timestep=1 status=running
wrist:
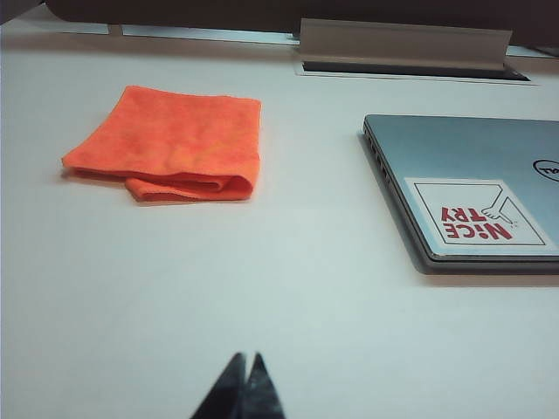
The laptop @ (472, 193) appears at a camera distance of 0.338 m.
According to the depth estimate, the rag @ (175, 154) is 0.368 m from the camera.
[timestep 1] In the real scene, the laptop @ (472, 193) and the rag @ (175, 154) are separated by 0.265 m, point to point.
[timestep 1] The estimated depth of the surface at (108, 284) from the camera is 0.262 m.
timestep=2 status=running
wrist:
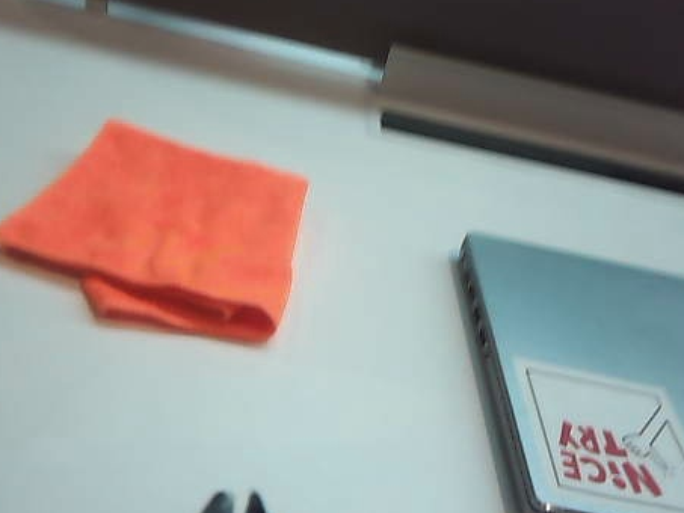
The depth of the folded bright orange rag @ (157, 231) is 0.416 m.
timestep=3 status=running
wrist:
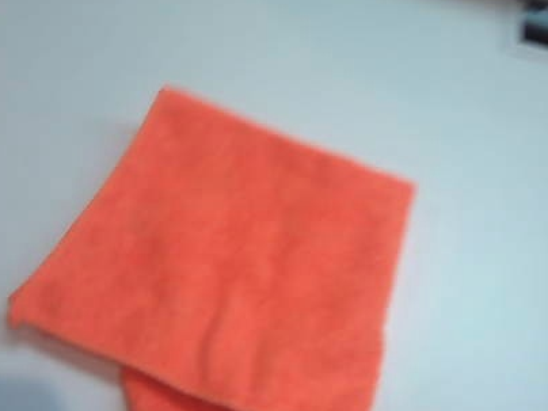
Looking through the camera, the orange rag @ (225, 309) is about 0.298 m away.
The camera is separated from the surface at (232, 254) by 0.316 m.
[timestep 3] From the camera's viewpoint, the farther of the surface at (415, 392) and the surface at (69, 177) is the surface at (69, 177).
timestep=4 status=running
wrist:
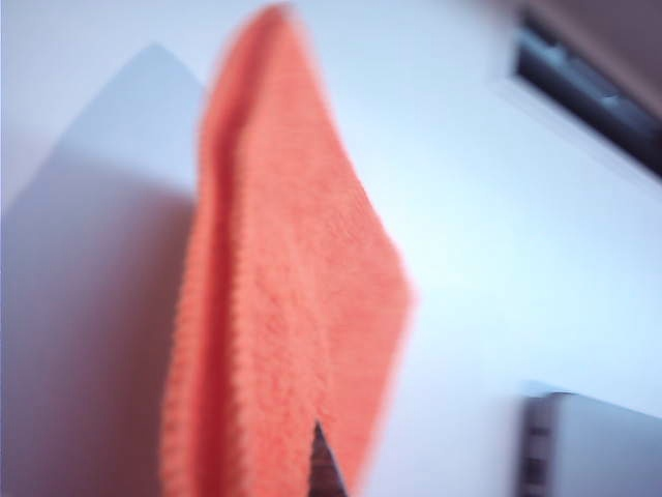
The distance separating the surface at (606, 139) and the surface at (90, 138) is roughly 0.363 m.
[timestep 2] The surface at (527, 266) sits 0.478 m from the camera.
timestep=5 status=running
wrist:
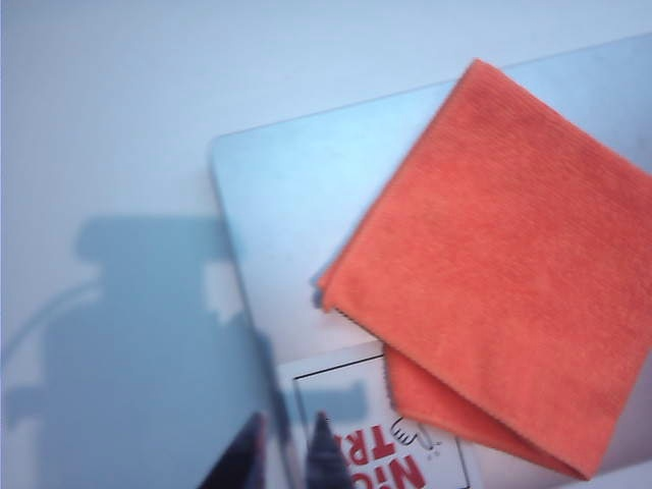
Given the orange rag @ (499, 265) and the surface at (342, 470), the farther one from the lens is the orange rag @ (499, 265).
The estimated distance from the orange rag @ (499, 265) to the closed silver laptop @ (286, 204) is 0.118 m.
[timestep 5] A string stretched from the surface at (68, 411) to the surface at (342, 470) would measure 0.240 m.
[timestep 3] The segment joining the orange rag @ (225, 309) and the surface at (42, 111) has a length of 0.170 m.
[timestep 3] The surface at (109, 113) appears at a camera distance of 0.380 m.
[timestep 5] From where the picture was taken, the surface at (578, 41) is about 0.295 m away.
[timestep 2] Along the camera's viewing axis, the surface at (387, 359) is 0.396 m out.
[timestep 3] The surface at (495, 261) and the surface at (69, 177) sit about 0.243 m from each other.
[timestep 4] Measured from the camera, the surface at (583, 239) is 0.333 m away.
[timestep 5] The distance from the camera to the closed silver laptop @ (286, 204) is 0.256 m.
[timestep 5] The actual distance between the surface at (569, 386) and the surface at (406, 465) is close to 0.091 m.
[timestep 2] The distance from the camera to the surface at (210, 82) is 0.660 m.
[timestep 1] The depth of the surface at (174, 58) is 0.621 m.
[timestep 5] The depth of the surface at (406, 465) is 0.241 m.
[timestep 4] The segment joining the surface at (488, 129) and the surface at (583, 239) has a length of 0.109 m.
